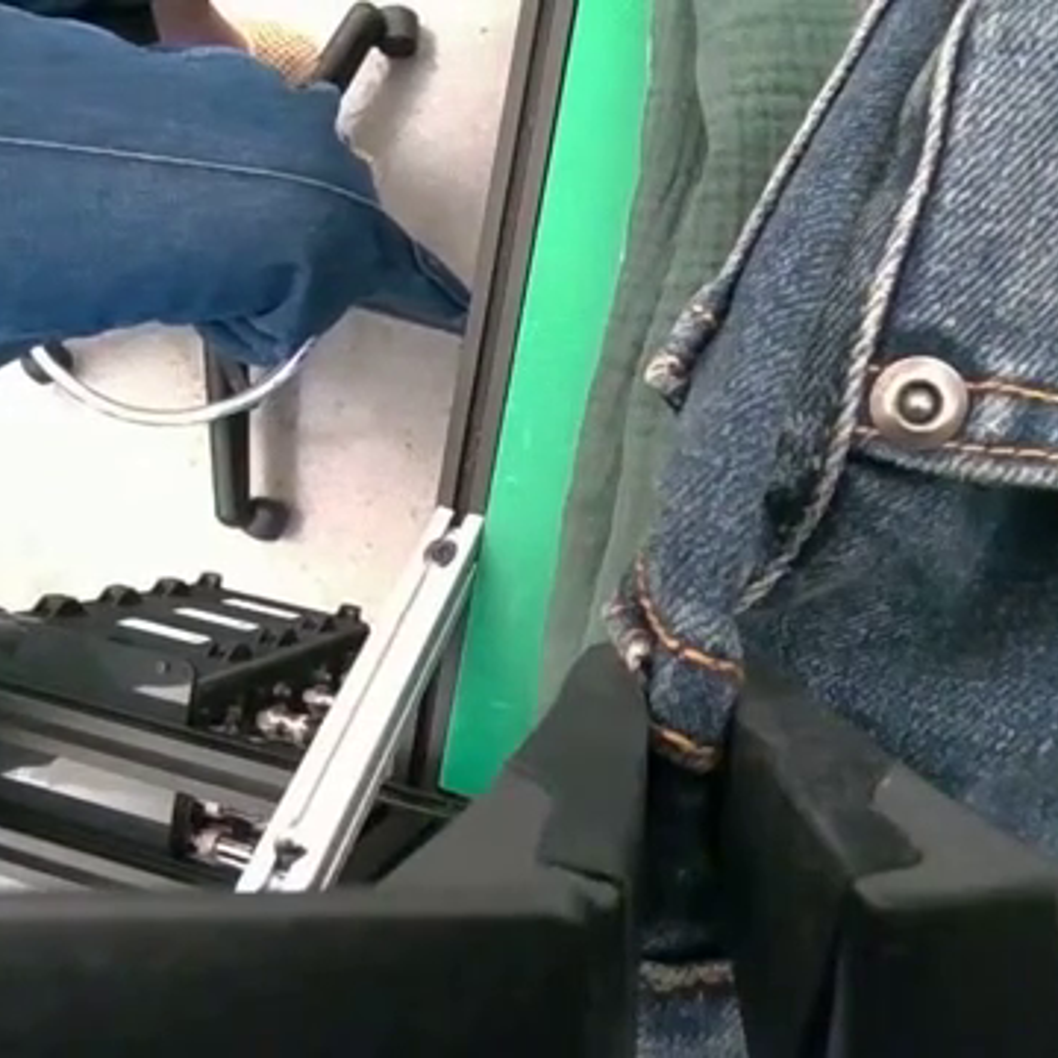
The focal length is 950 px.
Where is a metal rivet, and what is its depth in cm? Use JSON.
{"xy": [921, 395], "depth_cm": 10.3}
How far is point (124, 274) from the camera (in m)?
0.69
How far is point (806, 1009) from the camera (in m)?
0.07
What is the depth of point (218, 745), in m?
0.38
